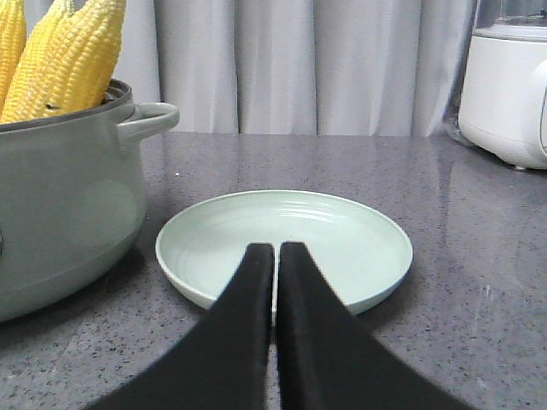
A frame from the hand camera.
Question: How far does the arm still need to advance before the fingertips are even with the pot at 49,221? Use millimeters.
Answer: 164 millimeters.

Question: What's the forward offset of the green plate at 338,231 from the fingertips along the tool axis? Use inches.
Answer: 10.9 inches.

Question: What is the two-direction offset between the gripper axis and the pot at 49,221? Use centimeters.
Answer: 13.6 centimeters to the left / 7.3 centimeters down.

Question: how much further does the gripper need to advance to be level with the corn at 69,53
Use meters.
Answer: 0.222 meters.

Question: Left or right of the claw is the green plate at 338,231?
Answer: Right.

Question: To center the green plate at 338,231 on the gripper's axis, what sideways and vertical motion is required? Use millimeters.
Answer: 55 millimeters to the right / 146 millimeters down.

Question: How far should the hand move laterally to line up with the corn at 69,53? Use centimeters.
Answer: 13.2 centimeters to the left.

